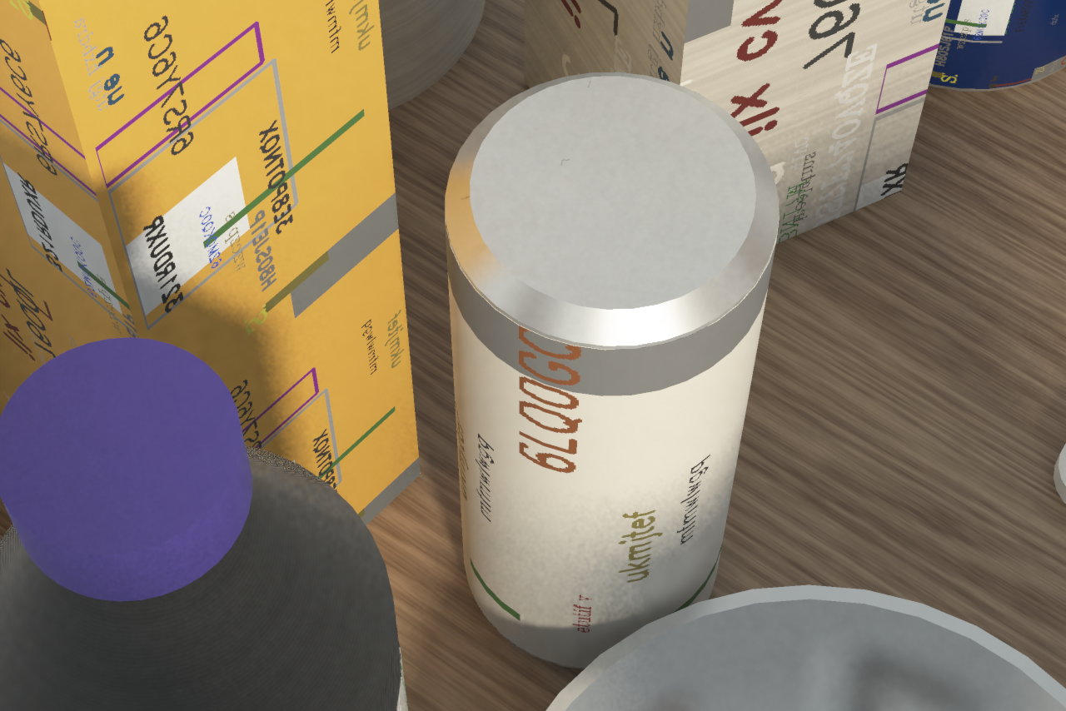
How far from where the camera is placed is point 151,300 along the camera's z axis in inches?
12.94

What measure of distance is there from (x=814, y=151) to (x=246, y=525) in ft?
0.732

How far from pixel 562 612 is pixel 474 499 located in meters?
0.030

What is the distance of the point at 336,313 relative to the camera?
1.249 ft

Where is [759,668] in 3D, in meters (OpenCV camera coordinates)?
(0.044, 0.061, 0.418)

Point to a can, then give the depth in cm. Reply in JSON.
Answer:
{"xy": [602, 351], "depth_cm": 32.6}

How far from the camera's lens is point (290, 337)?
1.222ft

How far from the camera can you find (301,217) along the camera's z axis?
0.349m

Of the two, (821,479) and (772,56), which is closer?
(772,56)

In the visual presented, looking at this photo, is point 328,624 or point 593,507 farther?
point 593,507

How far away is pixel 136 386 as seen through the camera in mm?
262

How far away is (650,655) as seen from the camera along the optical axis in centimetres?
40.8

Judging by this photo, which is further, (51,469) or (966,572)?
(966,572)

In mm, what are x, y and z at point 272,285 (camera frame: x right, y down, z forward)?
(-43, -12, 356)

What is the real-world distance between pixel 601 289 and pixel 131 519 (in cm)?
9.7

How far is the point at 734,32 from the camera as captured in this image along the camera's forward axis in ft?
1.353

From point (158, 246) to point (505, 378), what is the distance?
61 mm

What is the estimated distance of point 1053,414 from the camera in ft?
1.537
